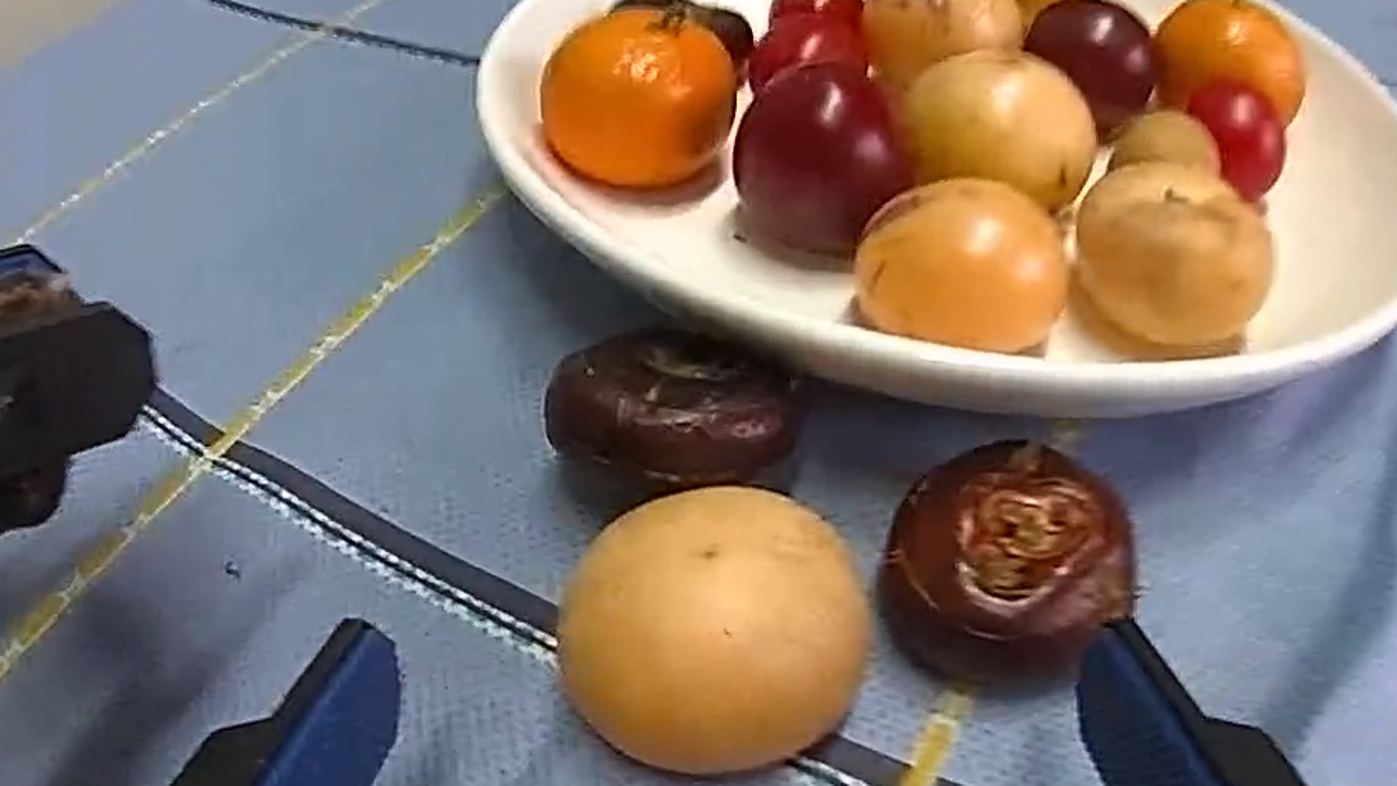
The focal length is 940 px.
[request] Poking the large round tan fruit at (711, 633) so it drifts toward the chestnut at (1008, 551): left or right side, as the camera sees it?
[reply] left
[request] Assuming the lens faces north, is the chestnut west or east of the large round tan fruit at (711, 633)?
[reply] east
